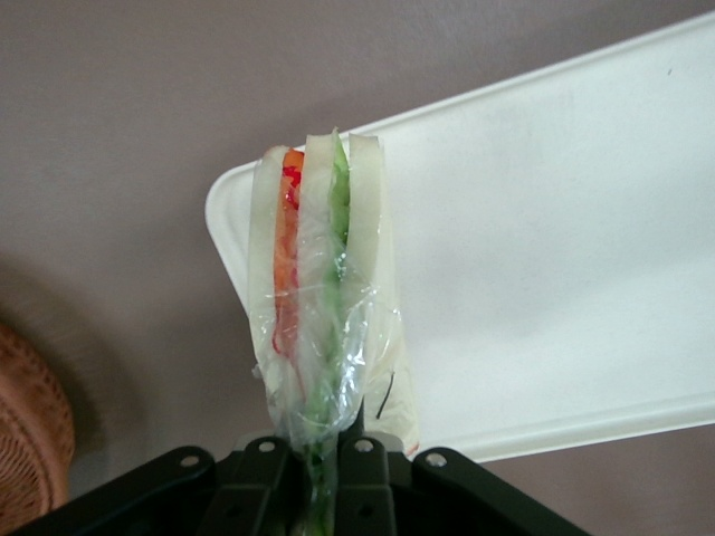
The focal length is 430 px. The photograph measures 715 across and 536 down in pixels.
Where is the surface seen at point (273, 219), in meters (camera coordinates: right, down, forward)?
(-0.028, -0.017, 0.138)

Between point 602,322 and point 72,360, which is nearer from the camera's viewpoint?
point 602,322

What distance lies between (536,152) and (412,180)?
0.075 metres

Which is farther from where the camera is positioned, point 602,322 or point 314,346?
point 602,322

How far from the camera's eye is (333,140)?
0.154 metres

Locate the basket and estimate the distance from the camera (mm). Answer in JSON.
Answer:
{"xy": [28, 437], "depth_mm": 300}

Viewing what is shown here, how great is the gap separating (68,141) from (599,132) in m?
0.331

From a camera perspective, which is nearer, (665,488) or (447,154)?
(447,154)

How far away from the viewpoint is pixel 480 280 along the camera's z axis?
0.292 m

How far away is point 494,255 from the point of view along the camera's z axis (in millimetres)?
285

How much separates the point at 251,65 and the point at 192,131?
5.6 centimetres

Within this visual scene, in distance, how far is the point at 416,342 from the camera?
313 millimetres

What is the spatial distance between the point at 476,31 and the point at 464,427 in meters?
0.274

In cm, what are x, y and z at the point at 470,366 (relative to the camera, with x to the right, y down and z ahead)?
(8.1, 6.8, 31.8)

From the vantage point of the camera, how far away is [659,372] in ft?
1.013

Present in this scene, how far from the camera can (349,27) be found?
9.53 inches

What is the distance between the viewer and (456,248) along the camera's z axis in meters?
0.285

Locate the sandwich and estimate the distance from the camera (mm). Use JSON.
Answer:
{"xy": [318, 280], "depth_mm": 126}

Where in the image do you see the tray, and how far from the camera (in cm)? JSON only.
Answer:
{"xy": [536, 257], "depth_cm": 28.4}

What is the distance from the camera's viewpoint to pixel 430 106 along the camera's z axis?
253 millimetres
